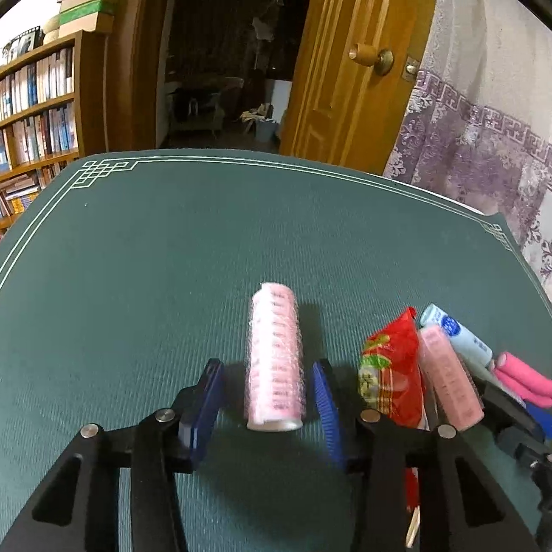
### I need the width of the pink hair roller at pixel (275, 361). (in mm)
I'd estimate 25 mm.

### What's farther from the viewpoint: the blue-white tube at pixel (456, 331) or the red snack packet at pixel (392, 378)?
The blue-white tube, by depth.

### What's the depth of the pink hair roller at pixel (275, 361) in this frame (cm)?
I'd say 11.1 cm.

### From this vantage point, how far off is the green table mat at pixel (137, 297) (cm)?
It's roughly 14.7 cm from the lens.

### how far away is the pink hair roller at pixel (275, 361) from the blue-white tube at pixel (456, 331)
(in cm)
~13.6 cm

